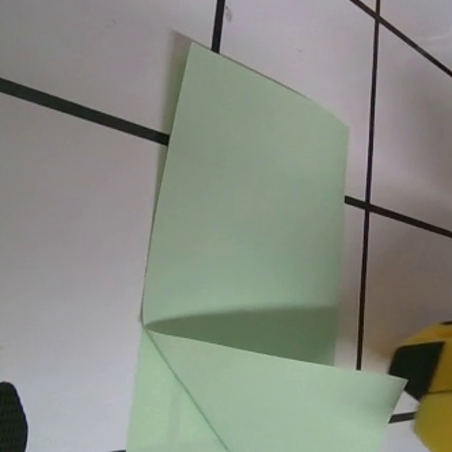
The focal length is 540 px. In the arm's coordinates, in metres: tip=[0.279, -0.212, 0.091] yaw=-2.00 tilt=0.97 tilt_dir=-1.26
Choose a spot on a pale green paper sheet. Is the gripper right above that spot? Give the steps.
Pale green paper sheet: at (254, 437)
Going straight down, the gripper lands at: (66, 361)
Offset right in the image: about 0.071 m
Offset up in the image: about -0.035 m
Image right, in the arm's axes = (cos(yaw), sin(yaw)) = (cos(-2.00), sin(-2.00)) = (-0.416, -0.909)
Image up, in the arm's axes = (-sin(yaw), cos(yaw)) = (0.909, -0.416)
Move = offset right * image right + offset up * image up = 0.071 * (-0.416, -0.909) + (-0.035) * (0.909, -0.416) = (-0.061, -0.050) m
Goal = tip + move = (0.279, -0.212) + (-0.061, -0.050) = (0.218, -0.262) m
Length of the move = sqrt((-0.061)^2 + (-0.050)^2) = 0.079 m
Lined up (within 0.02 m)? 0.079 >= 0.02, so no
